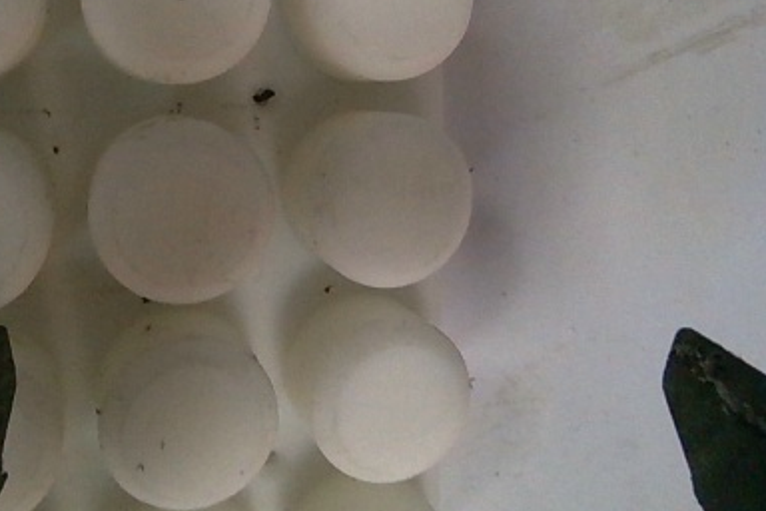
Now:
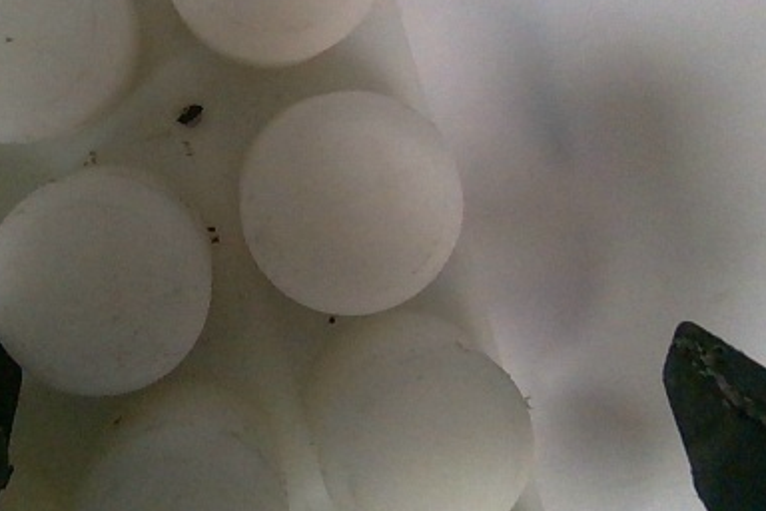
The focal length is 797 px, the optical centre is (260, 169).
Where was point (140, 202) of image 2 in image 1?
moved
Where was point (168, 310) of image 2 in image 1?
moved
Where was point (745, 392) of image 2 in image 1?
on the gripper
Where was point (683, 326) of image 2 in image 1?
on the gripper
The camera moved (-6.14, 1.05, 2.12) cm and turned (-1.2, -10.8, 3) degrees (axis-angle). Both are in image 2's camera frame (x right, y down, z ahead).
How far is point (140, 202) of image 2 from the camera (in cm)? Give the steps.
In image 1: it moved, so can't triangulate
Estimated depth ≈ 8.8 cm
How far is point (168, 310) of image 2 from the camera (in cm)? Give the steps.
In image 1: it moved, so can't triangulate
Estimated depth ≈ 8.9 cm
